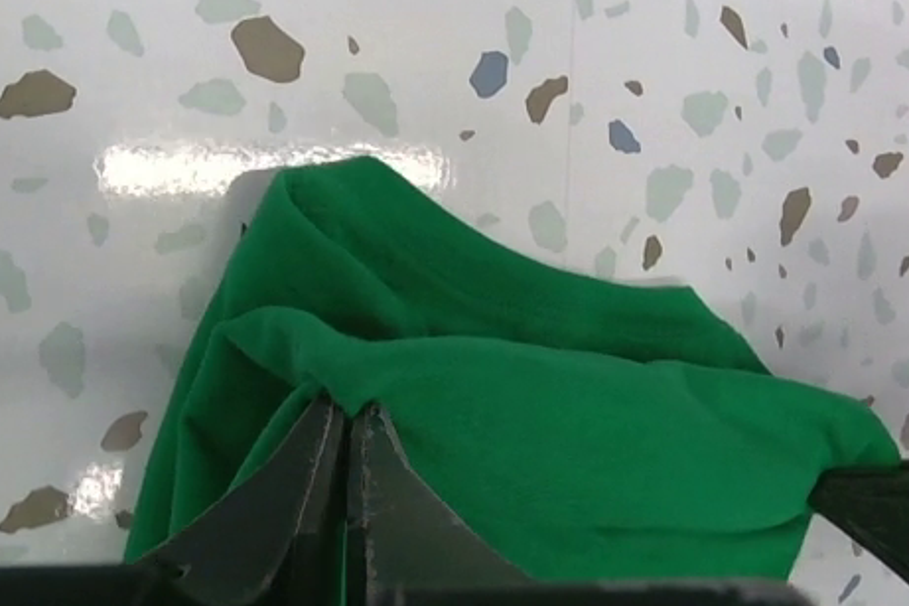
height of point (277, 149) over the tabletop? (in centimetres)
0.0 cm.
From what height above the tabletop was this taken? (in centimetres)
21.4 cm.
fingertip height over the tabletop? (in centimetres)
7.9 cm.
